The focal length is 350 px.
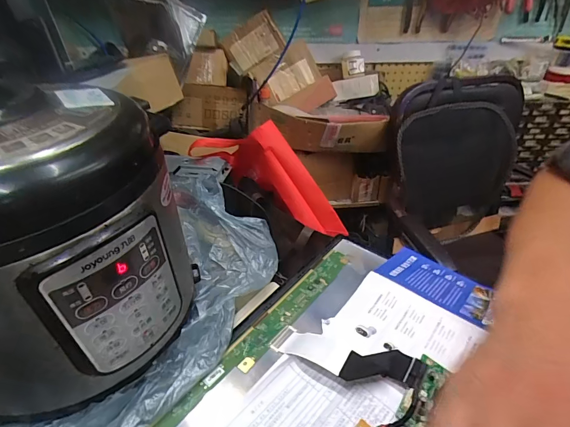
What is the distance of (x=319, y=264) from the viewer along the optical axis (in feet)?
1.730

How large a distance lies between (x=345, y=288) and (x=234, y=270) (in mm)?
160

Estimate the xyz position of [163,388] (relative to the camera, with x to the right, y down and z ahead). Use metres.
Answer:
(-0.128, 0.185, 0.369)

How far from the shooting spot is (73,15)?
1.070 meters

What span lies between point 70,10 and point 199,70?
1.363 ft

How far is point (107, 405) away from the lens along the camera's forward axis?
0.355 m

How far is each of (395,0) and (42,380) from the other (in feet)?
4.377

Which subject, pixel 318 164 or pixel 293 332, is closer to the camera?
pixel 293 332

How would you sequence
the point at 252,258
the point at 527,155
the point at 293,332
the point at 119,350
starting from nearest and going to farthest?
1. the point at 119,350
2. the point at 293,332
3. the point at 252,258
4. the point at 527,155

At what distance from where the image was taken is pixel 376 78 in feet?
3.635

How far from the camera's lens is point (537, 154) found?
4.400 feet

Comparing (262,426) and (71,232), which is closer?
(71,232)

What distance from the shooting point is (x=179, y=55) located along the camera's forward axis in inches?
38.35

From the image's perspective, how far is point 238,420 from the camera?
0.347 metres

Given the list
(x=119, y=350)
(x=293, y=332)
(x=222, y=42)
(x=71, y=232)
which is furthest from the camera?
(x=222, y=42)

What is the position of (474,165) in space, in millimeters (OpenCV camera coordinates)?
(628, -158, 1159)

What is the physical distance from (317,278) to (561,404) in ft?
1.168

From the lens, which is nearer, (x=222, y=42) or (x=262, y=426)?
(x=262, y=426)

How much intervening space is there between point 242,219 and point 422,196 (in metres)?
0.863

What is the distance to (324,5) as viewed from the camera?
104.3 centimetres

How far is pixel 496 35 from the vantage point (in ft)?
3.984

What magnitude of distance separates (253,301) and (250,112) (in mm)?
769

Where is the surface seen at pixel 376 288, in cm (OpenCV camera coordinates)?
(12.0, 9.9, 45.6)
